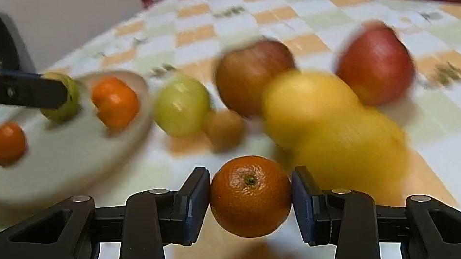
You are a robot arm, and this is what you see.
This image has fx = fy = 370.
front-most of the mandarin, the yellow-green fruit @ column 182, row 106 - the mandarin
the yellow-green fruit @ column 182, row 106 width, estimated - 42 millimeters
the brownish-red apple @ column 254, row 75 camera distance - 262 millimeters
the small tan fruit @ column 224, row 129 measured width - 31 millimeters
line length the yellow-green fruit @ column 182, row 106 to the small tan fruit @ column 224, row 129 - 36 millimeters
the red apple @ column 377, row 62 distance to camera - 235 millimeters
